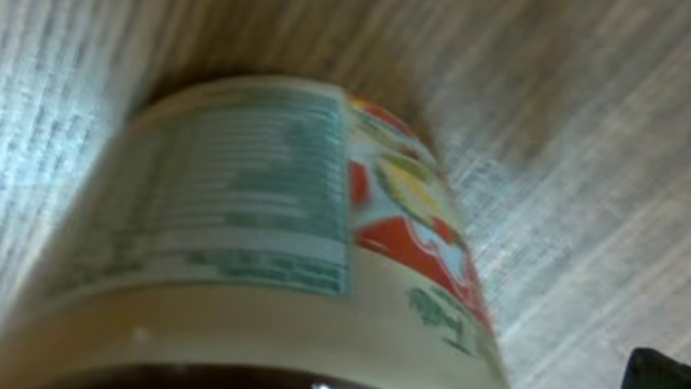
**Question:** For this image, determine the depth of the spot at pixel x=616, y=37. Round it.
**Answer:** 10 cm

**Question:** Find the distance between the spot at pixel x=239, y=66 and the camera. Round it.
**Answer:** 10 cm

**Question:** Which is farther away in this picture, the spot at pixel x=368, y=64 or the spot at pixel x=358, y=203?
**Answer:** the spot at pixel x=368, y=64

